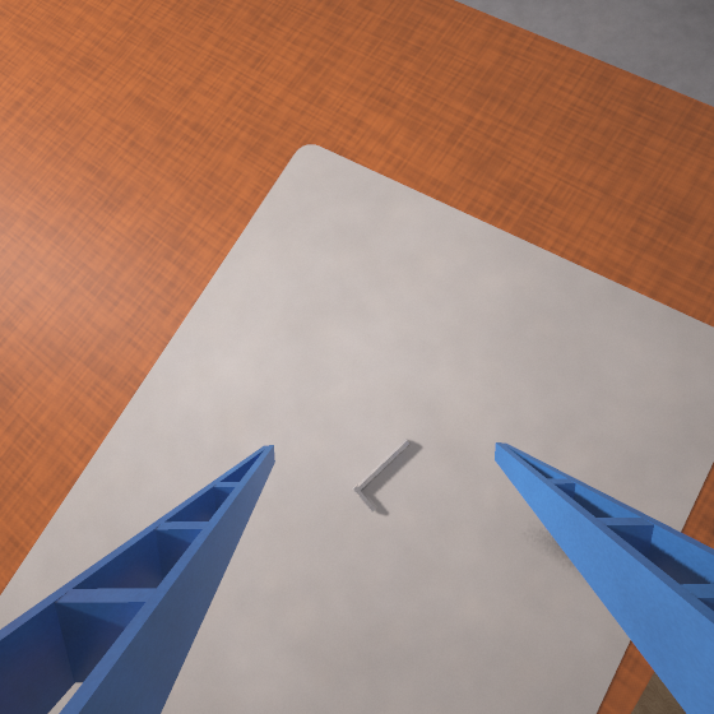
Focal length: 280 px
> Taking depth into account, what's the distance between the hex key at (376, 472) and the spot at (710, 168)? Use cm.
29 cm
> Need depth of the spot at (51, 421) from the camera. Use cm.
20 cm
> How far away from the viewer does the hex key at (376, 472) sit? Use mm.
169 mm
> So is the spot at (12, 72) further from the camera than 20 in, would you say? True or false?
False
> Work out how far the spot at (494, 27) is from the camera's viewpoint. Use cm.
21 cm
